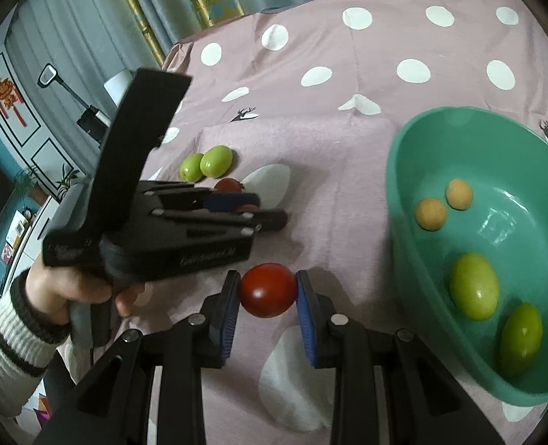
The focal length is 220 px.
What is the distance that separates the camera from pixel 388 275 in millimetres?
114

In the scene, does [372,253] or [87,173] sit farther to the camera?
[87,173]

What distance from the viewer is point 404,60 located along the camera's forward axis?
0.956ft

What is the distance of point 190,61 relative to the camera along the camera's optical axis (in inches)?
19.20

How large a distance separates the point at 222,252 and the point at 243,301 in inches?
1.11

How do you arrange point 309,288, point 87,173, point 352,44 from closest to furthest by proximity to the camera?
point 309,288 → point 352,44 → point 87,173

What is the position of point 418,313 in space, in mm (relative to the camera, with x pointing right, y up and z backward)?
(63, -40, -76)

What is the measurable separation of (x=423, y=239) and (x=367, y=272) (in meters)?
0.066

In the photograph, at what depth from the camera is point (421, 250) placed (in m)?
0.139

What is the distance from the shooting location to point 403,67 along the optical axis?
296 mm

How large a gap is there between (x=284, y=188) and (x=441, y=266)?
0.160 meters

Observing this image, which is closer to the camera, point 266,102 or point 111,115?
point 266,102

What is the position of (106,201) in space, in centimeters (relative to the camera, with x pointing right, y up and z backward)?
(-7.4, 0.9, -7.8)

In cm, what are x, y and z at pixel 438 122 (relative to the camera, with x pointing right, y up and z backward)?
(12.4, 7.4, -12.1)

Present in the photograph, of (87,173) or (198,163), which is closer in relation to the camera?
(198,163)

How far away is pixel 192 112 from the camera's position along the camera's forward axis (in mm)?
480

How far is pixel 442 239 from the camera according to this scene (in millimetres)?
138

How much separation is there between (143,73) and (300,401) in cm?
16.8

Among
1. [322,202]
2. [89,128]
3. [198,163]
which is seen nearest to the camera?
[322,202]

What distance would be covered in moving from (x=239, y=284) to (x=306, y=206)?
0.103m

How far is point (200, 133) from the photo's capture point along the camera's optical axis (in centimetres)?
31.8

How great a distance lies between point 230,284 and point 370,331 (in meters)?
0.067

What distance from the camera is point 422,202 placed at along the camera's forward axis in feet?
0.470
